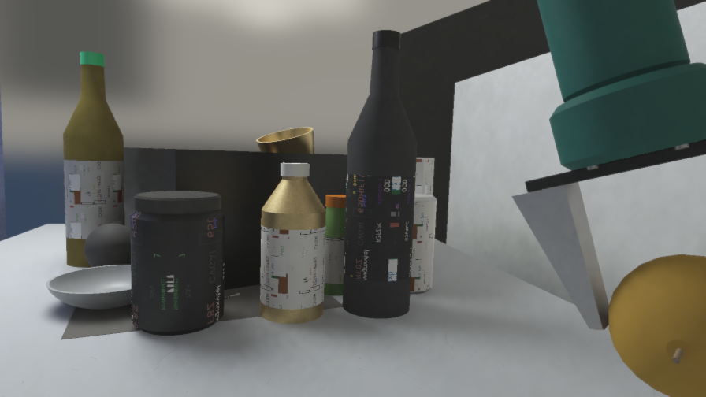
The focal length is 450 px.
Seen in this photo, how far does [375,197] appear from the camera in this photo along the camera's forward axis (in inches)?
18.29

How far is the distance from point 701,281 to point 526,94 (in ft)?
2.436

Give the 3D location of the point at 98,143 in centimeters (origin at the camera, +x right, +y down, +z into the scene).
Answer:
(-35.2, -7.6, 62.8)

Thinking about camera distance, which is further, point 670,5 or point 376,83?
point 376,83

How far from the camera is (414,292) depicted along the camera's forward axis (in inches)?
22.15

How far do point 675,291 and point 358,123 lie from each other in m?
0.340

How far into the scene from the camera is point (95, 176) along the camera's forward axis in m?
0.629

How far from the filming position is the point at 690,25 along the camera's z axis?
1.790ft

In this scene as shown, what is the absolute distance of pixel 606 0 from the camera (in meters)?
0.187

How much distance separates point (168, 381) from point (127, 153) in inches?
19.27

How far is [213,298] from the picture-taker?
0.433m

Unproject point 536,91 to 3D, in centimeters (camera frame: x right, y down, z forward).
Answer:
(33.9, -19.7, 83.4)

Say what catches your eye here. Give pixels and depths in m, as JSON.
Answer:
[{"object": "bottle", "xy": [91, 162], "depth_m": 0.625}, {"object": "ball", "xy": [109, 246], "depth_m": 0.585}]

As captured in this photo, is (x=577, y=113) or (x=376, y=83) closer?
(x=577, y=113)

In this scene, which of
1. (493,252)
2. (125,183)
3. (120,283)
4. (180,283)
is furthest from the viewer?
(493,252)

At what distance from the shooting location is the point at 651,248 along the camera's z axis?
59.5 centimetres

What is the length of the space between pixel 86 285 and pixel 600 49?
552 mm

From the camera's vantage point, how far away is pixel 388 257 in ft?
1.545
